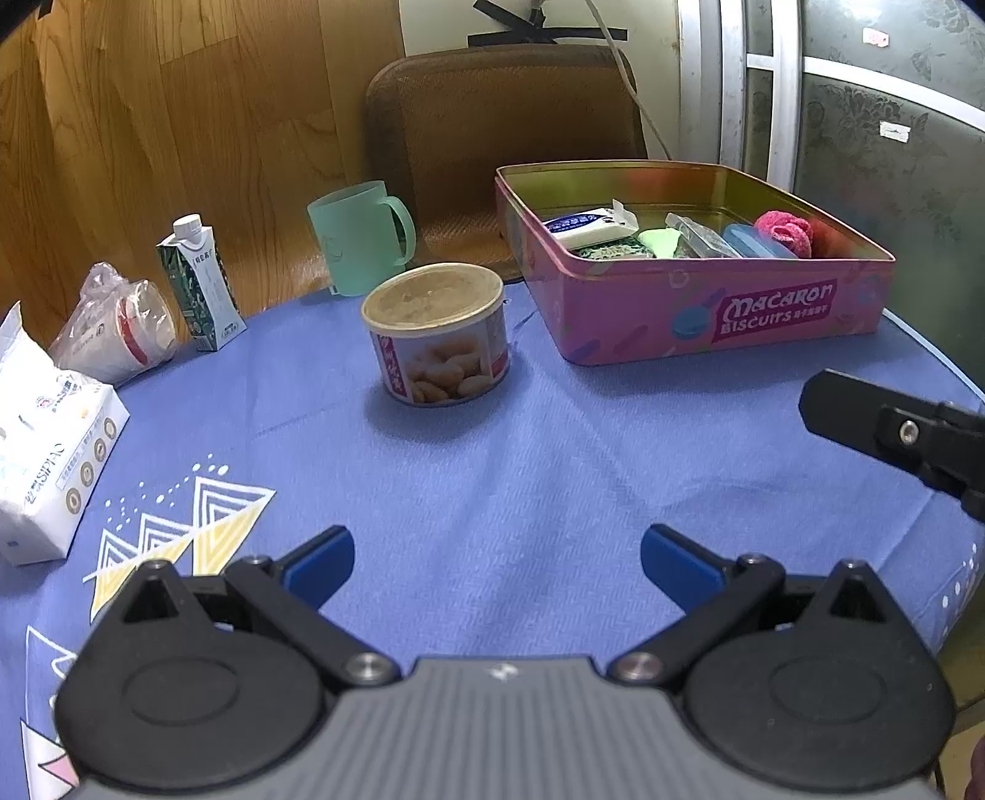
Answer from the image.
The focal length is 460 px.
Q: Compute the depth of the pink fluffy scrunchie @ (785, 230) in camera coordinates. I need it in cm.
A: Roughly 34 centimeters.
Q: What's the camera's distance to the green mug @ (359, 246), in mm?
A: Roughly 376 millimeters.
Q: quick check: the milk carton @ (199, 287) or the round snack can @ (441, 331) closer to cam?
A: The round snack can.
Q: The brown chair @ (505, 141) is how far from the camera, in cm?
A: Roughly 44 centimeters.
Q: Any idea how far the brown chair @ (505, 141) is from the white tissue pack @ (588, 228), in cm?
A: Roughly 19 centimeters.
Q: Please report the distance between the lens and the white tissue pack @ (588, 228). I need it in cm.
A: Roughly 35 centimeters.
